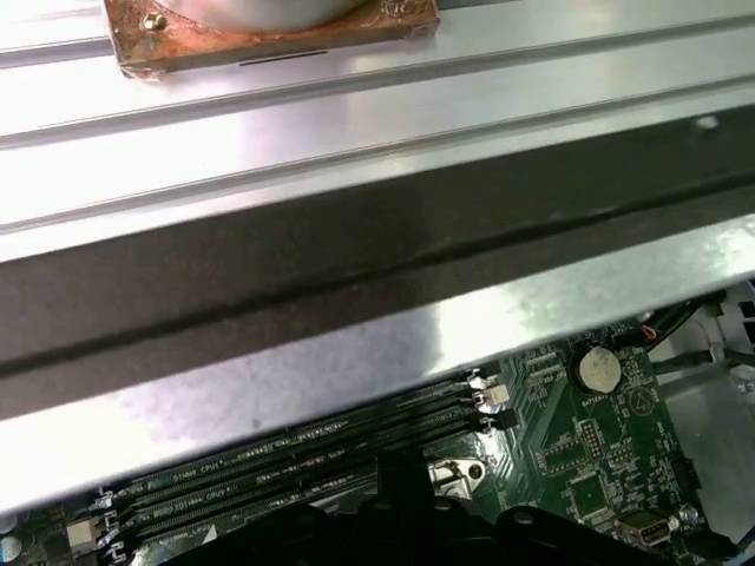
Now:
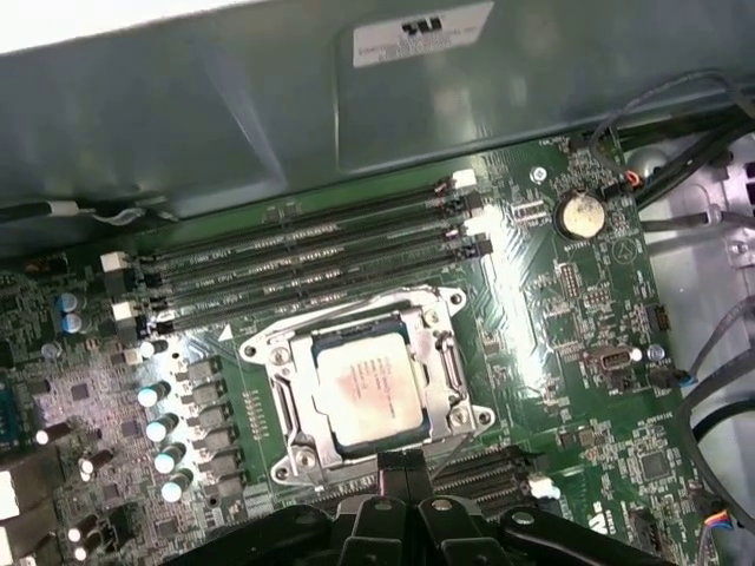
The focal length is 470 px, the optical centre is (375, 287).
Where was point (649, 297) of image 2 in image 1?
[672, 450]
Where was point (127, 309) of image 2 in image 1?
[87, 529]
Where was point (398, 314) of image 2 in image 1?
hidden
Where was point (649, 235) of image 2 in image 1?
[659, 378]
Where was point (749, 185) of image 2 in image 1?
[747, 323]
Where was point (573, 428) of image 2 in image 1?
out of view
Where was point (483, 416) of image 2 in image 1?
out of view
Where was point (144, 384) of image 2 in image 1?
out of view
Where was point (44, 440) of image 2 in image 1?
out of view
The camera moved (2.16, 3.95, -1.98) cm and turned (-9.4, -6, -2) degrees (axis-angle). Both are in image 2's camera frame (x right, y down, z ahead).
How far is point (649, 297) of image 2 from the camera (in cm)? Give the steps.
Same point in image 1: (672, 450)
Lens distortion: small
Corrected for the turn = (672, 450) rotated by (9.4, 6, 2) degrees = (725, 387)
Parallax in y = 387 - 297 = 90 px
Pixels from centre = 387 - 287 = 100 px
Depth = (focal length × move down - pixels from centre × move ahead) / parallax = (470 × 3.95 - 100 × (-1.98)) / 90 = (1856.5 - (-198)) / 90 = 2054.5 / 90 = 22.8 cm
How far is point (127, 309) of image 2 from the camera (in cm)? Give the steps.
Same point in image 1: (87, 529)
Lens distortion: small
Corrected for the turn = (87, 529) rotated by (9.4, 6, 2) degrees = (160, 420)
Parallax in y = 420 - 309 = 111 px
Pixels from centre = 420 - 287 = 133 px
Depth = (focal length × move down - pixels from centre × move ahead) / parallax = (470 × 3.95 - 133 × (-1.98)) / 111 = (1856.5 - (-263.34)) / 111 = 2119.84 / 111 = 19.1 cm
